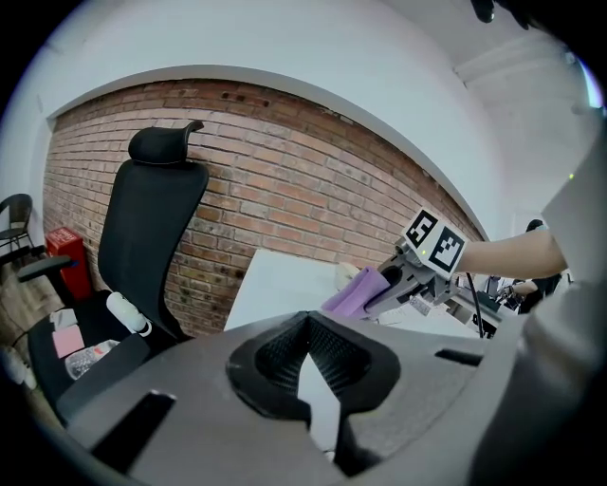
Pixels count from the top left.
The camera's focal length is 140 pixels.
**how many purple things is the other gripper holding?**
just one

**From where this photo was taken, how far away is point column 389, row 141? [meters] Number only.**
0.616

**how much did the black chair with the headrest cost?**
i can't tell what the chair cost from a photo.

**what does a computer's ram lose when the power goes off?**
the data stored in it

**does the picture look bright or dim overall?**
fairly bright

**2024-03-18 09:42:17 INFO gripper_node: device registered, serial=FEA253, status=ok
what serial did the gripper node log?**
the logged serial is FEA253.

